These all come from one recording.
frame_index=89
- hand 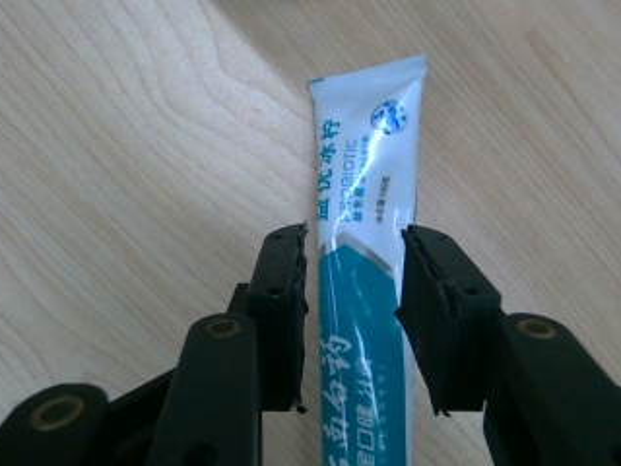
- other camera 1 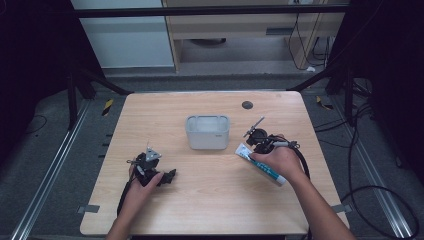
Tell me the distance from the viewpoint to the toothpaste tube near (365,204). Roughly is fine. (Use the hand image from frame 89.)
approximately 14 centimeters
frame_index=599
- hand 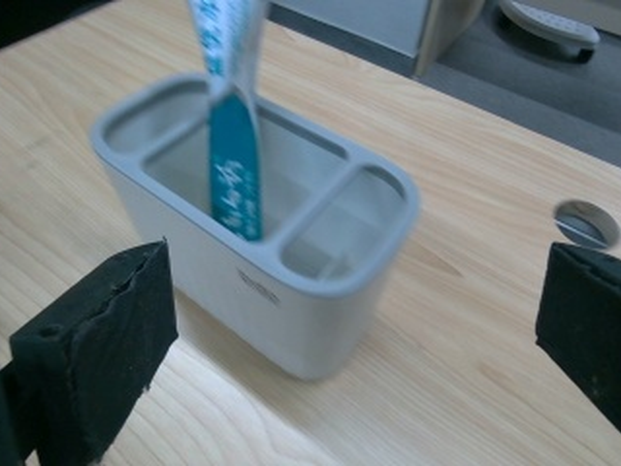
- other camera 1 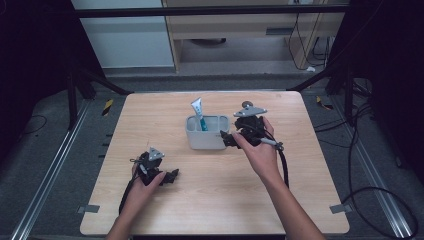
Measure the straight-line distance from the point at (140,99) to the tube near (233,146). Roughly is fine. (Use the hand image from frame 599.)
approximately 6 centimeters
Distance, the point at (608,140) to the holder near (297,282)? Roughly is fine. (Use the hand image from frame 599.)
approximately 151 centimeters
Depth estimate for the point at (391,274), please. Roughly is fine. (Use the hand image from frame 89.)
approximately 14 centimeters
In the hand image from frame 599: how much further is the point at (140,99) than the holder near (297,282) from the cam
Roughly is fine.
approximately 6 centimeters
